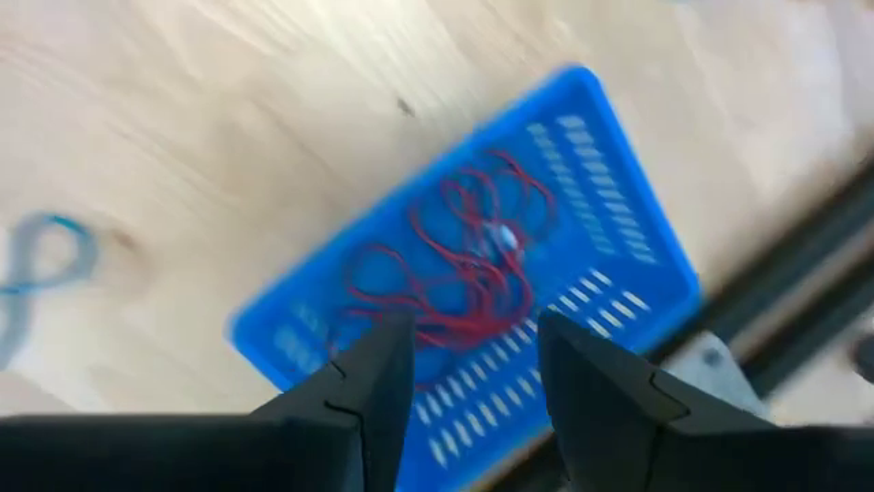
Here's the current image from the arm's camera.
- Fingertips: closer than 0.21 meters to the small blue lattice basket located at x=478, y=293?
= yes
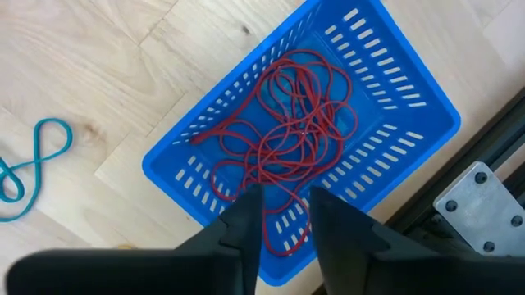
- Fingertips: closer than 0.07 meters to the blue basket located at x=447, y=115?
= no
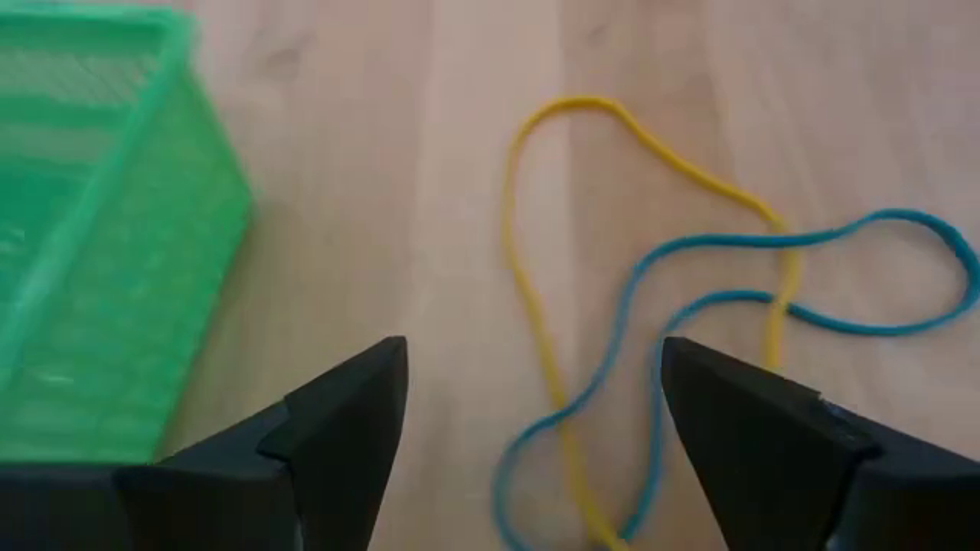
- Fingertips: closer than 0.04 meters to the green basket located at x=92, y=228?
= no
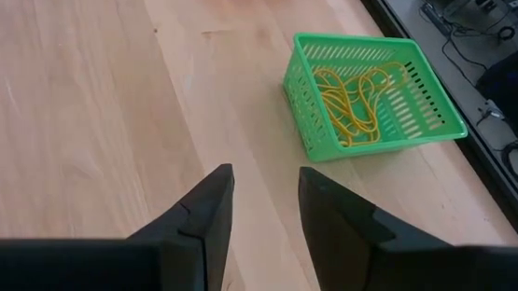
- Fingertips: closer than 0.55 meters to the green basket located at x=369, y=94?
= yes
